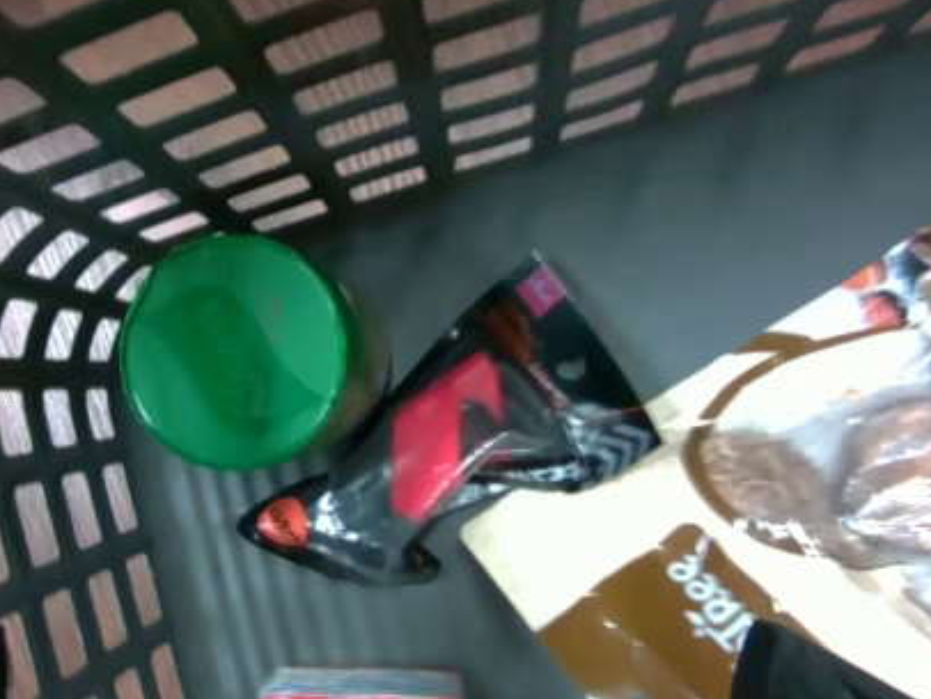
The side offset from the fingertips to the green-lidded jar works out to 30 millimeters left.
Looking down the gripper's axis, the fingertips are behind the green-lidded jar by 123 millimeters.
